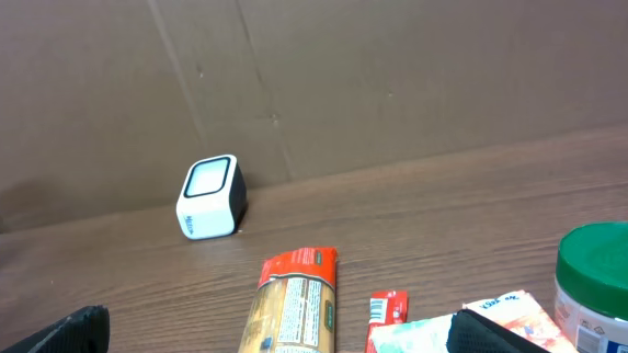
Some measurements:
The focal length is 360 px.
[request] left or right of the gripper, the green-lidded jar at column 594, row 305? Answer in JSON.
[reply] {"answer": "right"}
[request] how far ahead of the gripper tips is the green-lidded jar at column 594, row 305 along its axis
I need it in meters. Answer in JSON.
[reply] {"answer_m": 0.087}
